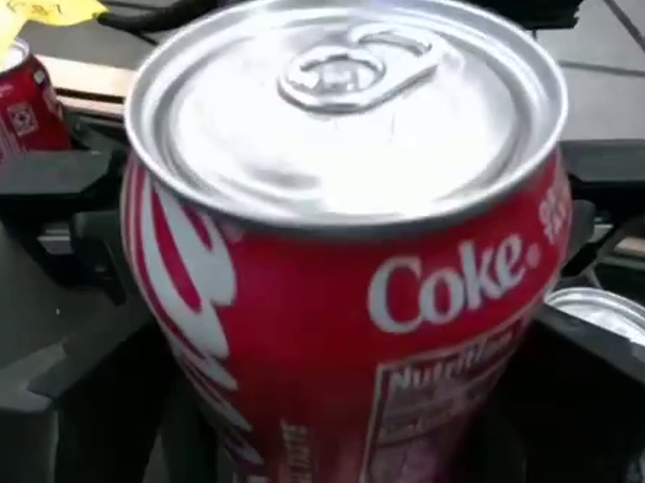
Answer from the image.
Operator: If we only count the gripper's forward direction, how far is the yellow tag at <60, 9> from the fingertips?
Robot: 1.7 inches
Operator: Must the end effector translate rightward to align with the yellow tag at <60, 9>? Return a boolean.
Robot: False
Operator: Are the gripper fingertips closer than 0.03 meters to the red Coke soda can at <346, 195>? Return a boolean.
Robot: False
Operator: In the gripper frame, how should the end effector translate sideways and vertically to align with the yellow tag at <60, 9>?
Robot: Left: 2.8 inches / up: 2.6 inches
